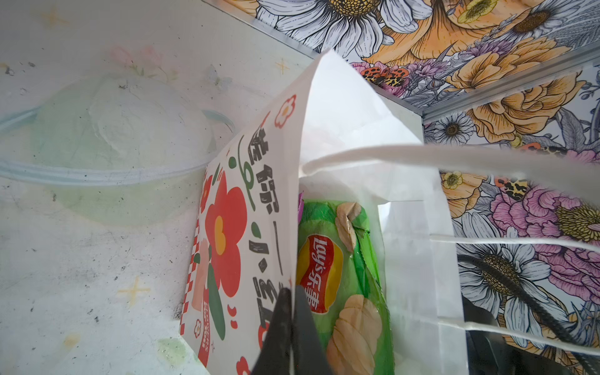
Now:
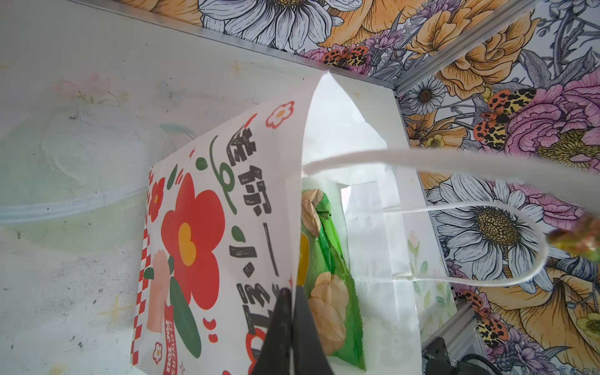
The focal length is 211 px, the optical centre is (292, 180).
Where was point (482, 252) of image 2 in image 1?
[479, 296]
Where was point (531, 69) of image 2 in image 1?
[566, 129]
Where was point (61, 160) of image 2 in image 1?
[105, 128]
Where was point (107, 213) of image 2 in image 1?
[140, 191]
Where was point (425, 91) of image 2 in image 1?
[452, 125]
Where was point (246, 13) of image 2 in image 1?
[302, 14]
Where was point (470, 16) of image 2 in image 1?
[516, 63]
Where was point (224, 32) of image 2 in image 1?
[275, 27]
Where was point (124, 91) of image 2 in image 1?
[174, 69]
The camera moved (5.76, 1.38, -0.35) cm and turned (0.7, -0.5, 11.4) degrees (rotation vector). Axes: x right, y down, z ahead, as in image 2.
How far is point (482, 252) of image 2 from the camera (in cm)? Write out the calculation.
Match in image 1: (479, 296)
Lens distortion: small, but non-square pixels can throw off triangulation
Depth ~ 64.5 cm
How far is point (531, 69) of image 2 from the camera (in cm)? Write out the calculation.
Match in image 1: (566, 129)
Lens distortion: small, but non-square pixels can throw off triangulation
Depth ~ 54.1 cm
